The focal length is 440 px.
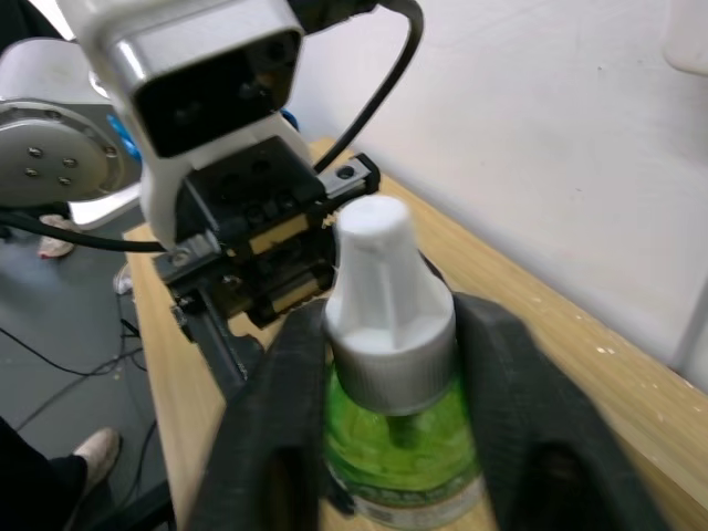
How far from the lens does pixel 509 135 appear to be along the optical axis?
296 mm

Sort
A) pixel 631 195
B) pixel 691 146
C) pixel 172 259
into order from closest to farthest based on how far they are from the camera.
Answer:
1. pixel 172 259
2. pixel 691 146
3. pixel 631 195

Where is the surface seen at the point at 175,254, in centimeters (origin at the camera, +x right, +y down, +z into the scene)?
(-5.6, -0.4, 13.4)

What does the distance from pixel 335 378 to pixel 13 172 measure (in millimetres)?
186

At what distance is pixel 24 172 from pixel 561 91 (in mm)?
274

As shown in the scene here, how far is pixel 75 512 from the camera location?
947 millimetres

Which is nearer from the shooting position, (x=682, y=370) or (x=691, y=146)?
(x=691, y=146)

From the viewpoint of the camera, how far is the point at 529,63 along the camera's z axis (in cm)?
25.1

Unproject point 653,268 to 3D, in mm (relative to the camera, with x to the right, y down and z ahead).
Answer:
(171, 1, 245)

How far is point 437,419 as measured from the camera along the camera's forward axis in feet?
0.29

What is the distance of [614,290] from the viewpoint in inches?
11.06

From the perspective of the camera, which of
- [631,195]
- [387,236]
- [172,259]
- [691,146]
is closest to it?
[387,236]

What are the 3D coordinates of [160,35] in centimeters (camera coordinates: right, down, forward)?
(-4.0, -4.7, 8.7)

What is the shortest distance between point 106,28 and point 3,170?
144 millimetres

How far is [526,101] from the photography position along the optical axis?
0.27 meters

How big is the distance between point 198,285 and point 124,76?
0.205 ft

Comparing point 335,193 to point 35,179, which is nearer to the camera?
point 335,193

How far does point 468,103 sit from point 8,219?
29.0cm

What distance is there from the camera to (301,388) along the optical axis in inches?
2.65

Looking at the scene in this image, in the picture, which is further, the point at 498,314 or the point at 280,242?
the point at 280,242

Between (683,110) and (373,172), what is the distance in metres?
0.15

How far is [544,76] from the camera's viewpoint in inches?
9.68

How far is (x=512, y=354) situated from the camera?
71 mm
